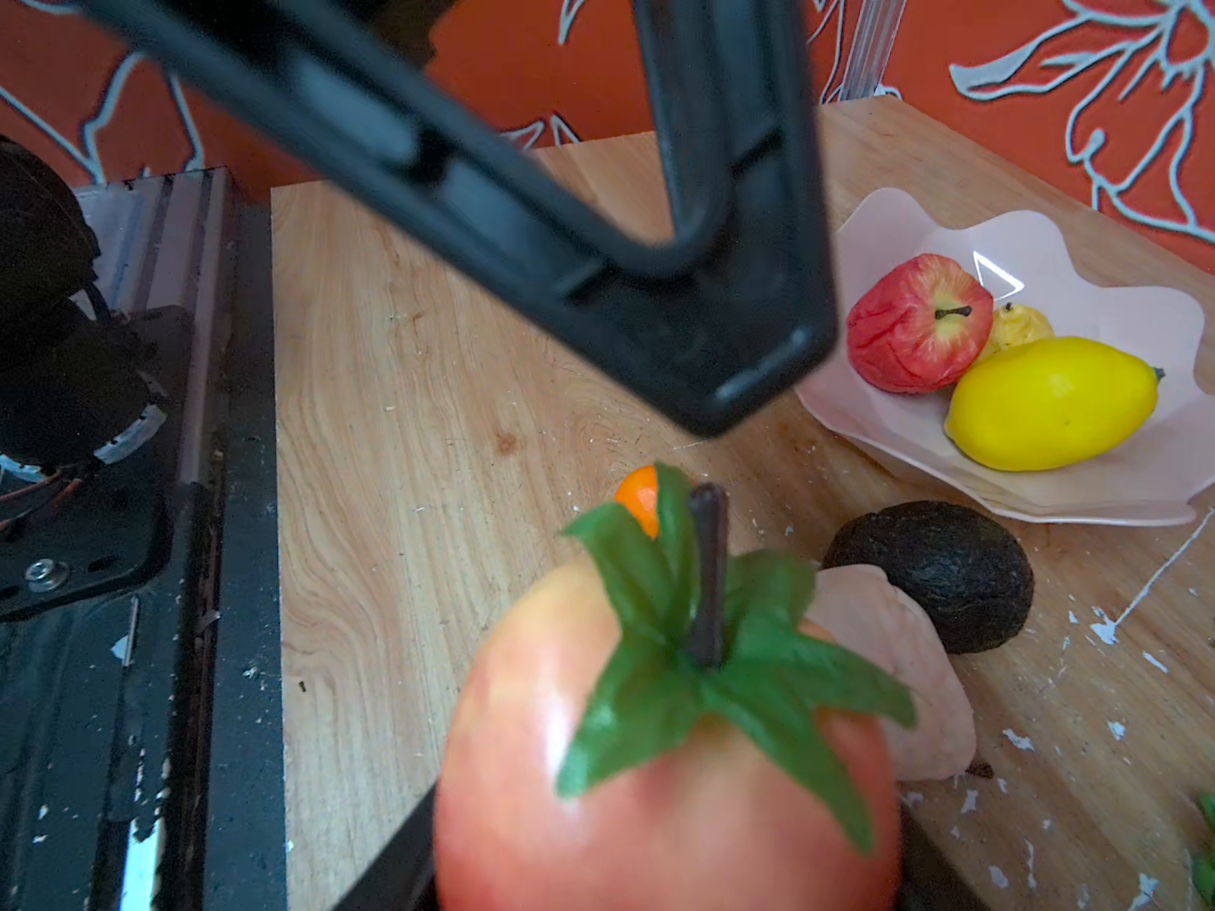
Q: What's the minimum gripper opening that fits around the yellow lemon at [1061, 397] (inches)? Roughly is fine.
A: 2 inches
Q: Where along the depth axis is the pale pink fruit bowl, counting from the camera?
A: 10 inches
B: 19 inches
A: A: 10 inches
